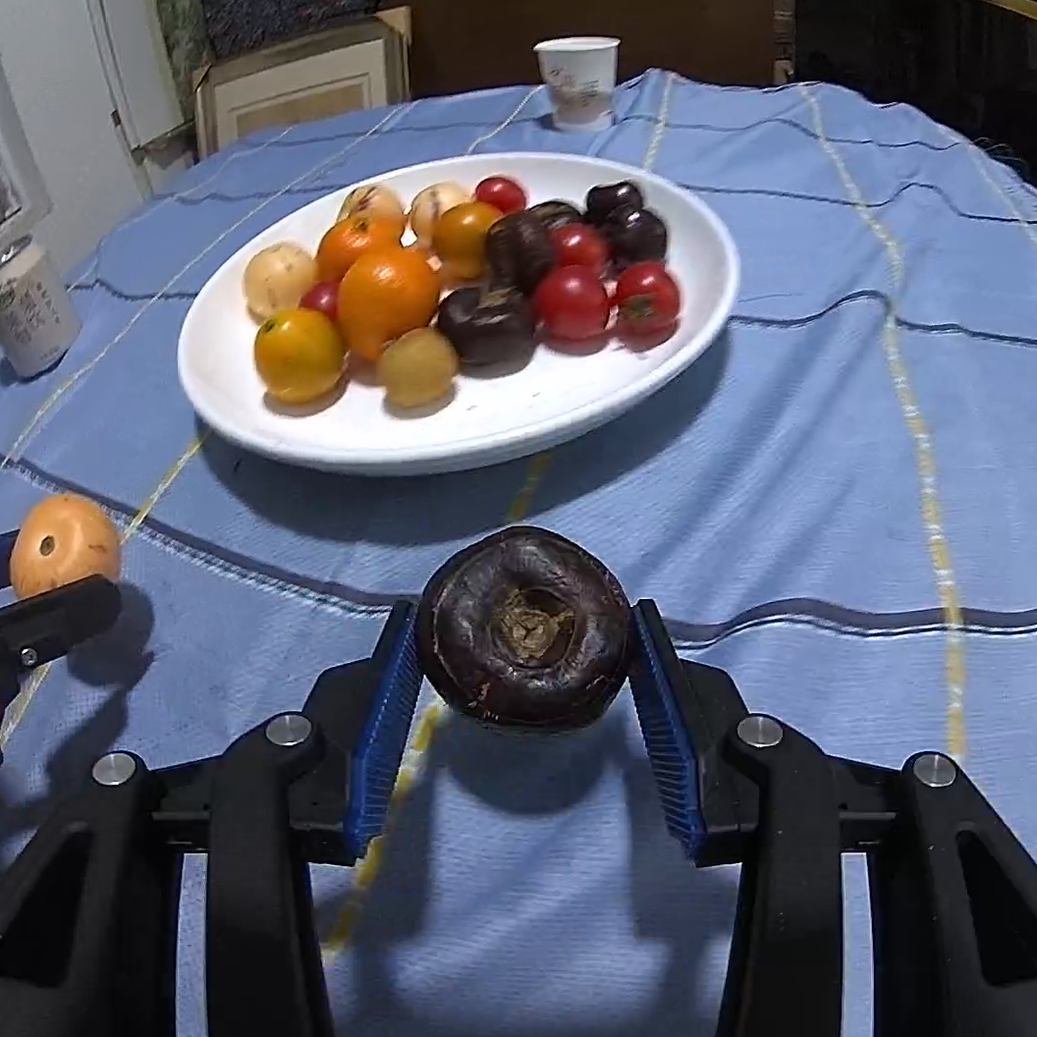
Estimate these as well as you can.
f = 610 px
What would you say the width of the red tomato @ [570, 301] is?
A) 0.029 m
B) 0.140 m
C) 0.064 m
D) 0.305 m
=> A) 0.029 m
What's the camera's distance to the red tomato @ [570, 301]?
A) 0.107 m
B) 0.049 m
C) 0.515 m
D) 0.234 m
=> D) 0.234 m
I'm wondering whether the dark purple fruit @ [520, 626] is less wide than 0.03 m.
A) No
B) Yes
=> A) No
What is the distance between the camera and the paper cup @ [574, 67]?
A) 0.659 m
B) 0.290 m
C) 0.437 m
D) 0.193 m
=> C) 0.437 m
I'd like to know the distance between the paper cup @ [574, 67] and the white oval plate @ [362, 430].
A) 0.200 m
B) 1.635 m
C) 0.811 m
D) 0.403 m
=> D) 0.403 m
